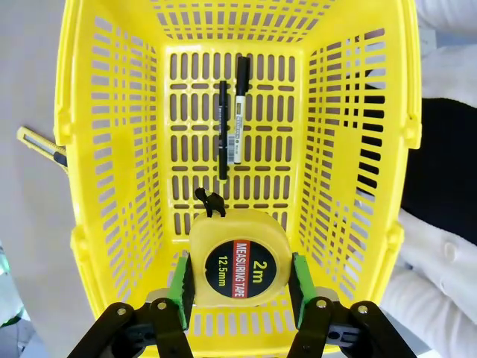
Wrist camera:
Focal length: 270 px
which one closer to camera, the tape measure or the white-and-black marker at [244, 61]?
The tape measure.
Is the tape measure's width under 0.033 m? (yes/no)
No.
